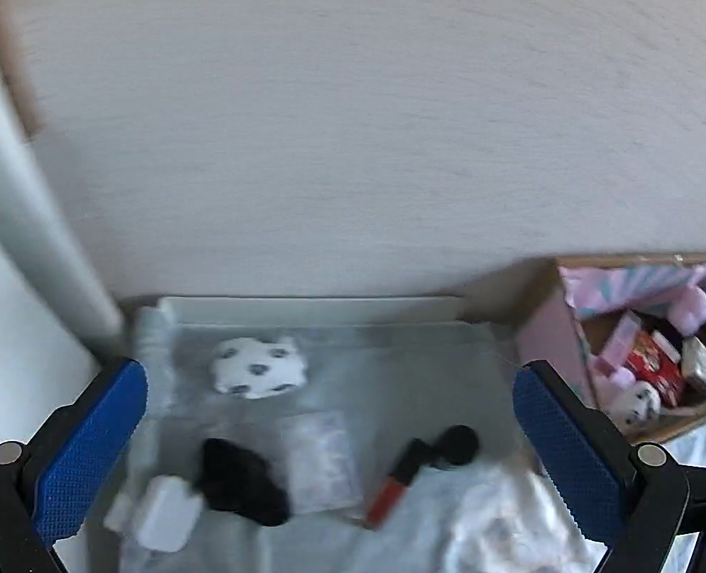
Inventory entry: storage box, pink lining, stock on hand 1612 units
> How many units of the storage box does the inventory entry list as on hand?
1612 units
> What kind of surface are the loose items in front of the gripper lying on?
A pale grey-green cloth
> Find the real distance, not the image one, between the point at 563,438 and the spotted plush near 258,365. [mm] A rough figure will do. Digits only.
322
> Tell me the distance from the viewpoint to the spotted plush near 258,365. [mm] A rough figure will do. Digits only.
375
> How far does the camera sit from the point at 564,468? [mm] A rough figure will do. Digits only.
81
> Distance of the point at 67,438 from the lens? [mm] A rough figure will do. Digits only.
69
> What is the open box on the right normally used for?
It is normally used for holding and storing small items.
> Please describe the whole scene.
Several small items, including a white object with dark spots, a bunched black item and a clear packet, lie on a pale cloth by a light wall. An open box filled with pink, red and white things stands on the right. Two blue-padded gripper fingers reach in from the lower left and right.
